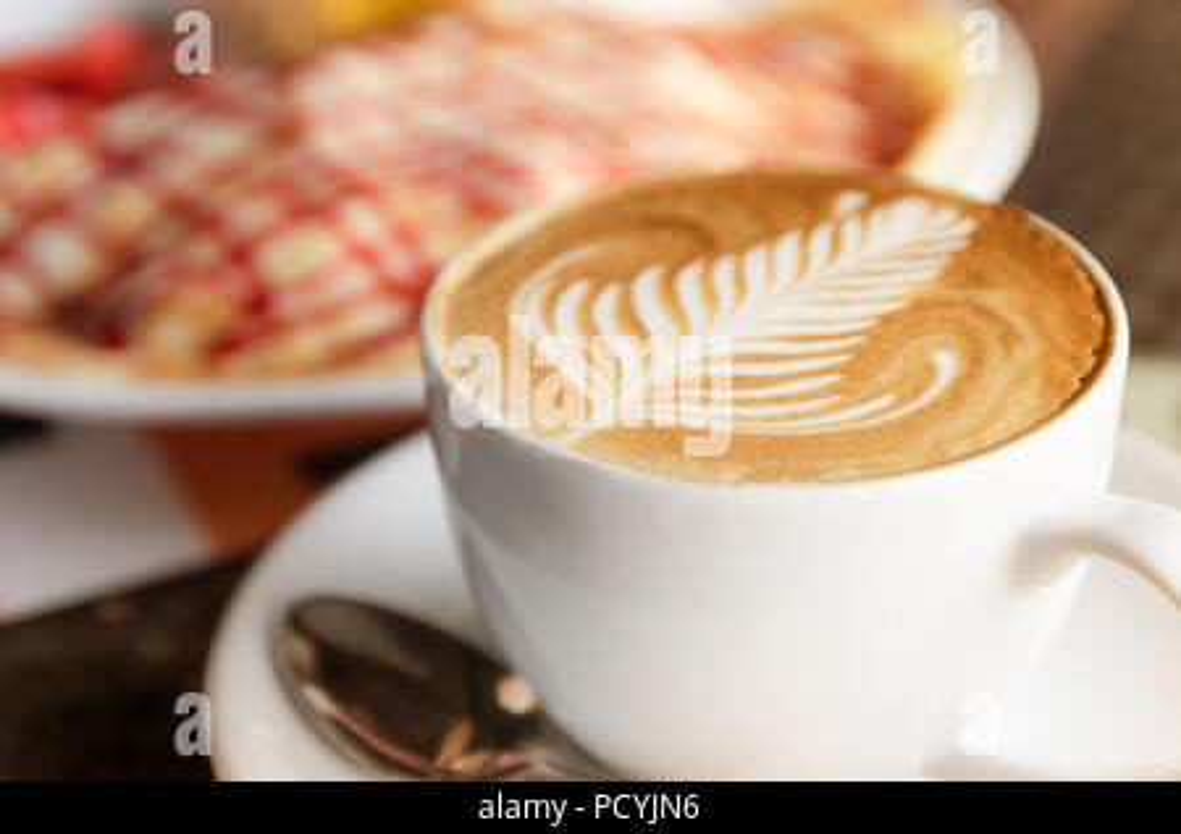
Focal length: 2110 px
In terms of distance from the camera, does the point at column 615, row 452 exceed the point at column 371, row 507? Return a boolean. false
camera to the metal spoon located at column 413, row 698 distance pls about 29.1 centimetres
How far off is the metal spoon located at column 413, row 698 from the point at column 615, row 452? about 5.6 centimetres
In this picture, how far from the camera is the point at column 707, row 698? about 26.7 centimetres
